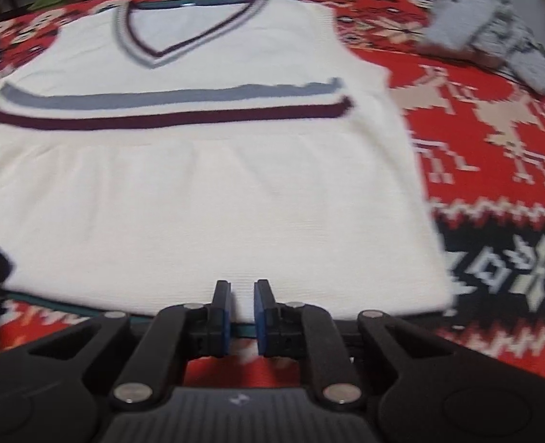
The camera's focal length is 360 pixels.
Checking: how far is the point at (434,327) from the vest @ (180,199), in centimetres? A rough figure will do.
About 16 centimeters, straight-line.
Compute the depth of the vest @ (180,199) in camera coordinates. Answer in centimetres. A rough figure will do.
I'd estimate 20 centimeters.
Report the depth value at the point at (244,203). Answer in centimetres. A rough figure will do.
It's 20 centimeters away.
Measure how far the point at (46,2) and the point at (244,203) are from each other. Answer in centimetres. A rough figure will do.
It's about 192 centimeters.
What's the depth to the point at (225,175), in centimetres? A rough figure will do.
Depth: 21 centimeters.
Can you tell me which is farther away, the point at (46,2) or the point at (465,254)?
That's the point at (46,2).
